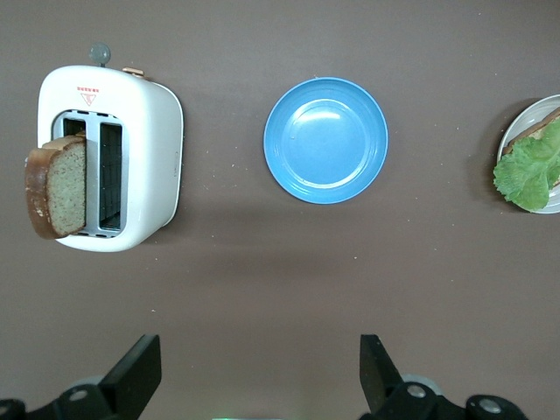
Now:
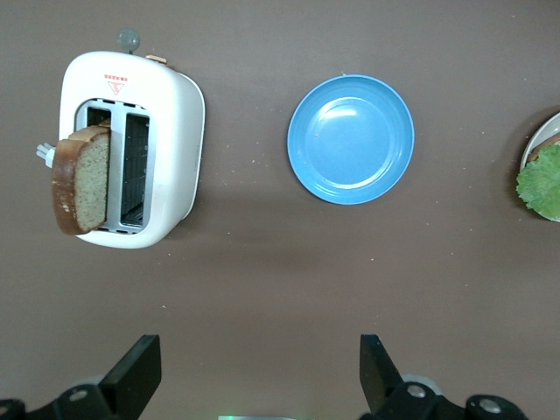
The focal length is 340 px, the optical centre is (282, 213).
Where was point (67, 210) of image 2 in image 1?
[42, 215]
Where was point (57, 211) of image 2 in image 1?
[32, 216]
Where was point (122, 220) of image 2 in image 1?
[101, 225]
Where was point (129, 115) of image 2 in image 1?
[102, 124]
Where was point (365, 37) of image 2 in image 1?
[335, 40]
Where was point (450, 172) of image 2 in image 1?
[427, 168]
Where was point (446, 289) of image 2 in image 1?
[432, 284]
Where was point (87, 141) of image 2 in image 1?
[60, 149]
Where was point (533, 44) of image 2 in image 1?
[500, 40]
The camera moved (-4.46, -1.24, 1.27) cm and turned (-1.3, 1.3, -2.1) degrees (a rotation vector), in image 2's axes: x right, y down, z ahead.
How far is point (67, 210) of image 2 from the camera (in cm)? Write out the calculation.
Match in image 1: (42, 215)
Lens distortion: small
Without the rotation = (42, 215) rotated by (1.3, -1.3, 2.1) degrees = (30, 198)
Shift in x = 30 - 67 = -37 px
Pixels from centre = 30 - 282 = -252 px
Depth = (focal length * move right - pixels from centre * move ahead) / shift = (340 * (-4.46) - (-252) * 1.27) / (-37) = (-1516.4 - (-320.04)) / (-37) = -1196.36 / (-37) = 32.3 cm
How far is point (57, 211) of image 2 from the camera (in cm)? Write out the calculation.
Match in image 1: (32, 216)
Lens distortion: small
Without the rotation = (32, 216) rotated by (1.3, -1.3, 2.1) degrees = (20, 199)
Shift in x = 20 - 57 = -37 px
Pixels from centre = 20 - 282 = -262 px
Depth = (focal length * move right - pixels from centre * move ahead) / shift = (340 * (-4.46) - (-262) * 1.27) / (-37) = (-1516.4 - (-332.74)) / (-37) = -1183.66 / (-37) = 32.0 cm
